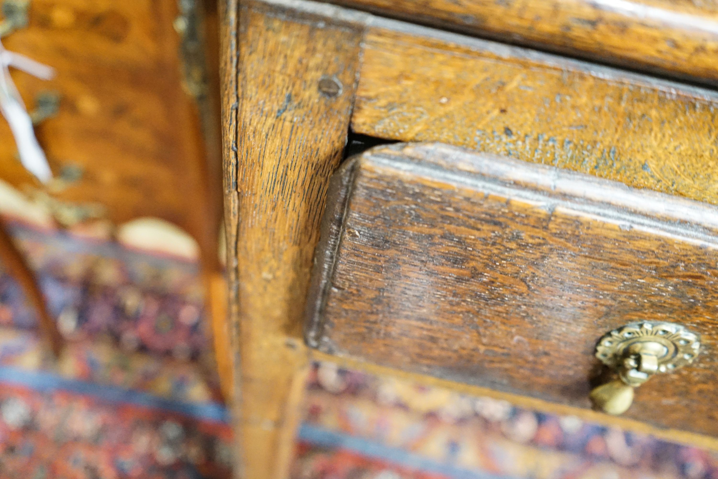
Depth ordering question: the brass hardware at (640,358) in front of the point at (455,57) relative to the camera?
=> Nope.
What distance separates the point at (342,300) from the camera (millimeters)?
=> That's 289 millimeters.
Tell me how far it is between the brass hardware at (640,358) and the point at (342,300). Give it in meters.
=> Around 0.121 meters, point to point.
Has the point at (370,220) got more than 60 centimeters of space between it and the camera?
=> Nope.
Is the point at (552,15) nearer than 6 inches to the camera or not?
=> Nope.
